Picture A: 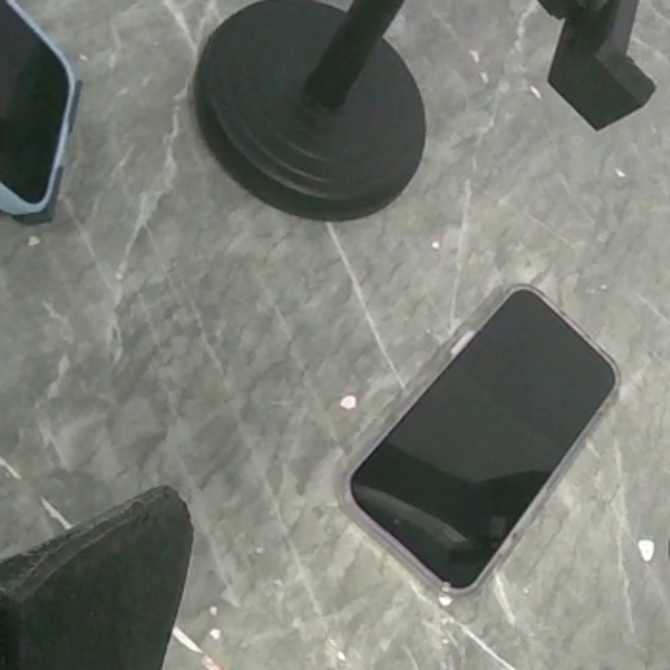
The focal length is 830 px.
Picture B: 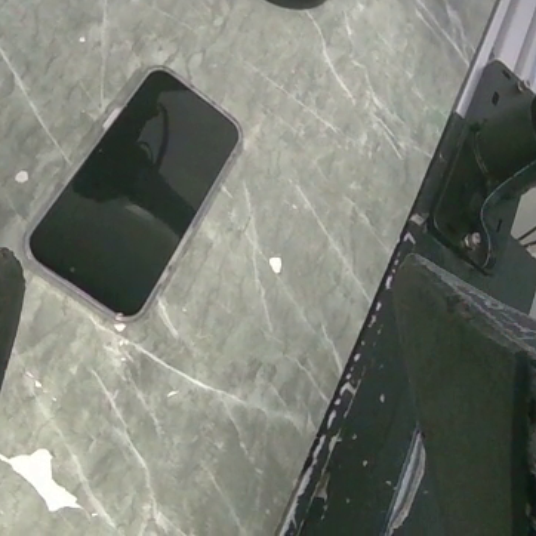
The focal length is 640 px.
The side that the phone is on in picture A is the right.
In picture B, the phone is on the left.
